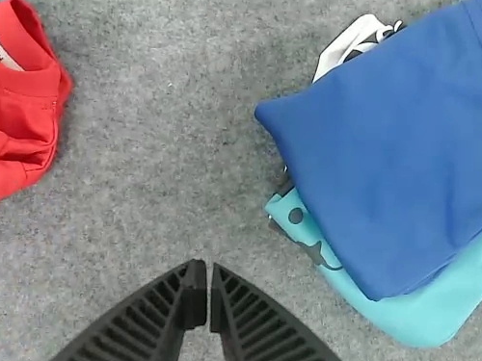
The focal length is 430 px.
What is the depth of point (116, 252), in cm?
28.0
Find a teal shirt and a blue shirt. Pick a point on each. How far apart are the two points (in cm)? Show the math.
Teal shirt: at (428, 309), depth ≈ 26.5 cm
Blue shirt: at (409, 155), depth ≈ 26.5 cm
Gap in the image plane ≈ 9.4 cm
Depth gap = 26.5 - 26.5 = 0.0 cm
Distance = √(gap in the image plane² + depth gap²) = √(9.4² + 0.0²) = 9.4 cm
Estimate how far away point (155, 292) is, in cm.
11.6
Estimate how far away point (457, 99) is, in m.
0.271
